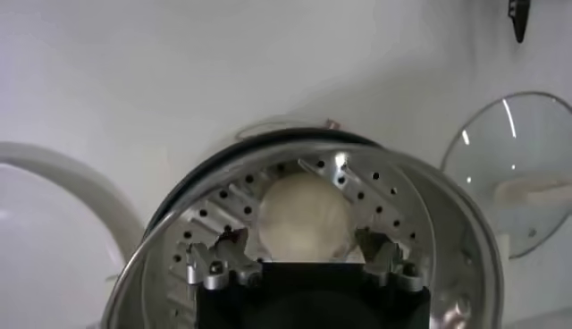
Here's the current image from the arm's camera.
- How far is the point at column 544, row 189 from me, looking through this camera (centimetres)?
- 44.2 centimetres
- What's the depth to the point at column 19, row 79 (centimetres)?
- 32.2 centimetres
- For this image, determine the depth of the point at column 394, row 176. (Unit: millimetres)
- 271 millimetres
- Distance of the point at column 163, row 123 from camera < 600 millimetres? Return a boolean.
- true
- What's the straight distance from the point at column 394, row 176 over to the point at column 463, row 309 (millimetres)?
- 134 millimetres
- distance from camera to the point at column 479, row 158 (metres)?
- 0.474 metres
